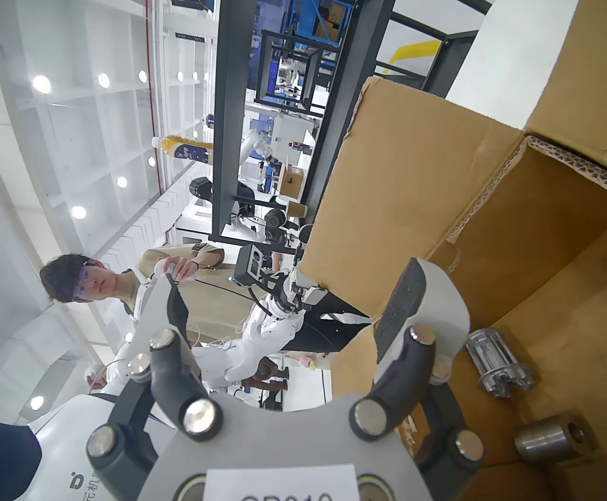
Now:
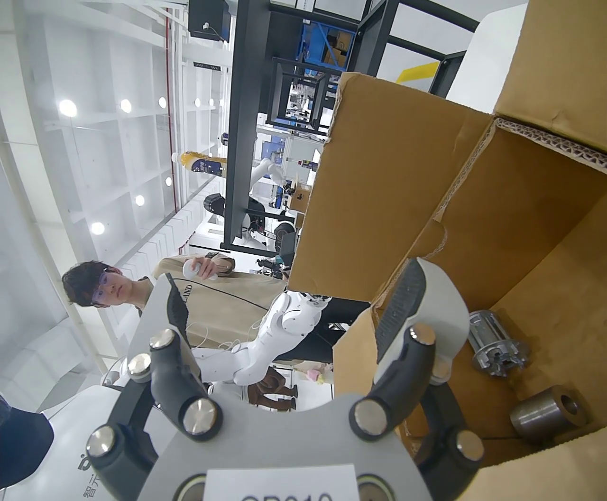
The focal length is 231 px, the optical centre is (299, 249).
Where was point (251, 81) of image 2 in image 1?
[238, 58]
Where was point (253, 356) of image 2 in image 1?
[242, 354]
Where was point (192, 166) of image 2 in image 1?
[176, 151]
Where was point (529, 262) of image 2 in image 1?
[542, 281]
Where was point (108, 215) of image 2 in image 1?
[89, 197]
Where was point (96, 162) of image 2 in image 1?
[74, 142]
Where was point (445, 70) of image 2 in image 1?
[446, 51]
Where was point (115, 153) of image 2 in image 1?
[93, 132]
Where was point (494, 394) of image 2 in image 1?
[497, 417]
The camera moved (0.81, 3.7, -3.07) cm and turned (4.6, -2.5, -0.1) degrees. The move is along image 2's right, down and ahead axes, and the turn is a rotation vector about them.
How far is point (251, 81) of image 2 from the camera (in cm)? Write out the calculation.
Same point in image 1: (238, 58)
Lens distortion: too large to triangulate
Estimated depth ≈ 67.9 cm
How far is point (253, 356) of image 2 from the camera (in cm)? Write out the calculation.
Same point in image 1: (242, 354)
Lens distortion: small
Without the rotation = (242, 354) rotated by (-4.6, 2.5, 0.1) degrees = (250, 376)
Parallax in y = 376 − 356 = 20 px
Pixels from centre = 376 − 249 = 127 px
Depth = (focal length × move down − pixels from centre × move ahead) ÷ parallax = (231 × 3.7 − 127 × (-3.07)) ÷ 20 = (854.7 − (-389.89)) ÷ 20 = 1244.59 ÷ 20 = 62.2 cm
